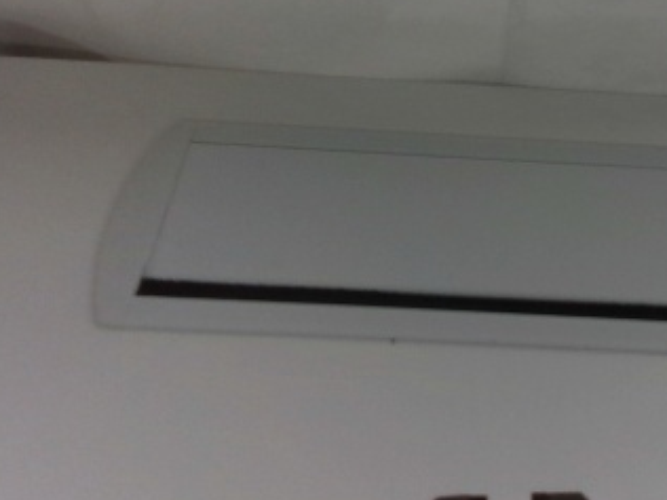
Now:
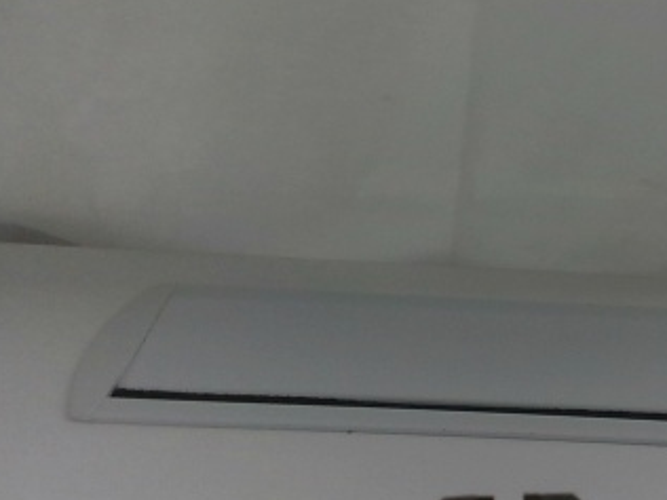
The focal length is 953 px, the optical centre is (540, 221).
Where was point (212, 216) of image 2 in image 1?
[226, 31]
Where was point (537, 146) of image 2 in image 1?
out of view
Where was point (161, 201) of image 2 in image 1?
[166, 15]
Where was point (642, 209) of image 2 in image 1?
out of view
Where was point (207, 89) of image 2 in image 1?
out of view
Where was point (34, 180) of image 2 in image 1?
out of view
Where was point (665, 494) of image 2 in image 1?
out of view
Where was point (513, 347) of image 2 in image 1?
[569, 215]
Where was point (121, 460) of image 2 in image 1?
[156, 381]
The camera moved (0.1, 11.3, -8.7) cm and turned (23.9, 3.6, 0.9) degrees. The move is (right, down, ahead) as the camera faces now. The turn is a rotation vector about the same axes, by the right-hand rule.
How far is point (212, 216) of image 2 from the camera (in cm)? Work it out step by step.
Same point in image 1: (226, 31)
Lens distortion: small
Without the rotation = (226, 31) rotated by (-23.9, -3.6, -0.9) degrees = (155, 441)
Shift in y = 441 - 216 = 225 px
Pixels from centre = 441 - 221 = 220 px
Depth = (focal length · move down - pixels from centre · move ahead) / shift = (953 · 11.3 - 220 · (-8.7)) / 225 = (10768.9 - (-1914)) / 225 = 12682.9 / 225 = 56.4 cm
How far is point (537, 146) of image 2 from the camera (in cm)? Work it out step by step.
Same point in image 1: out of view, so can't triangulate
Depth ≈ 54.1 cm
